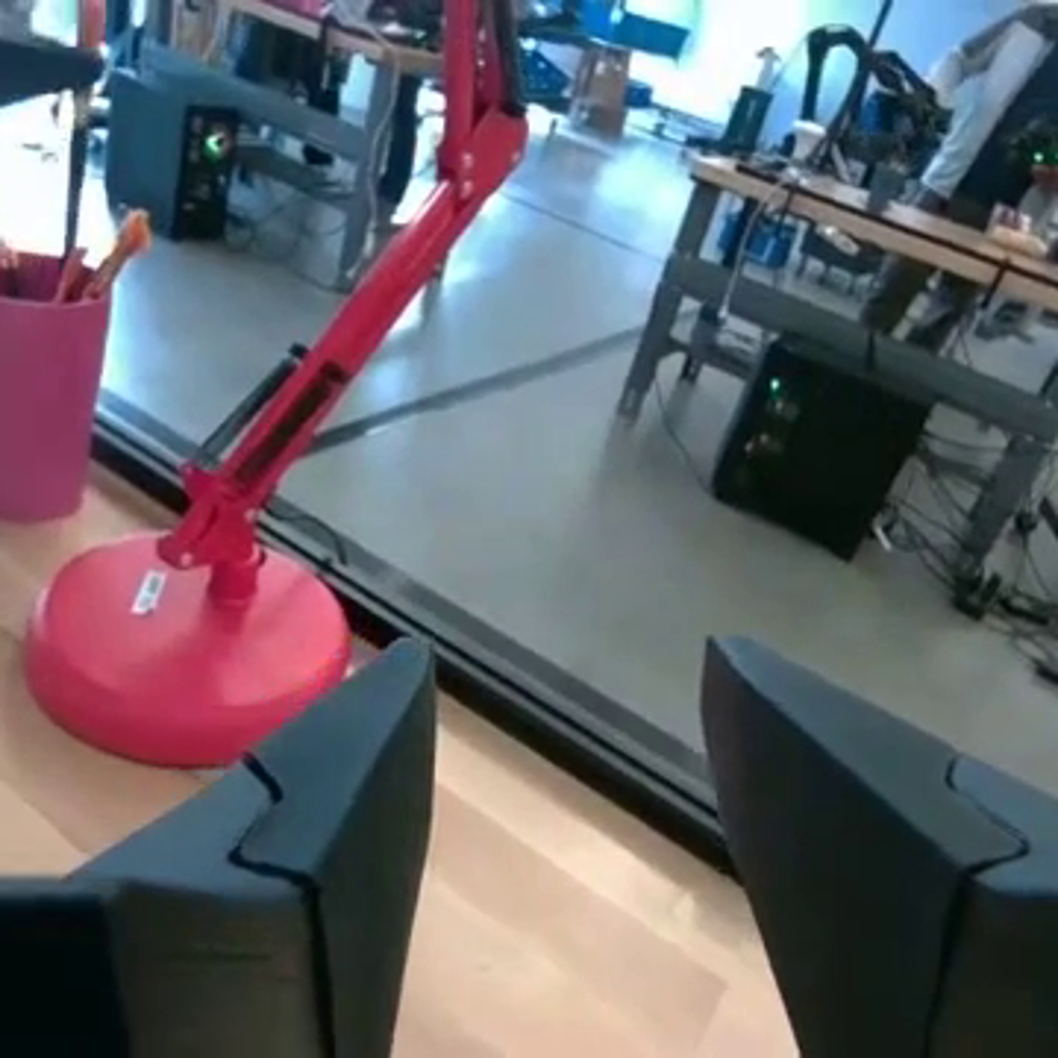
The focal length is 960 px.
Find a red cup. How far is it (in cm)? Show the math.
Location: (24, 339)
Endpoints: (29, 254), (29, 521)
Size in pixels = 521 - 254 = 267 px
True size ≈ 14.0 cm
Depth = focal length * true size / size in pixels = 960 * 14.0 / 267 = 50.3 cm
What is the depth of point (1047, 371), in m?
2.89
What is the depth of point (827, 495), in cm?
261.5
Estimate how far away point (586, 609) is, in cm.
213.0
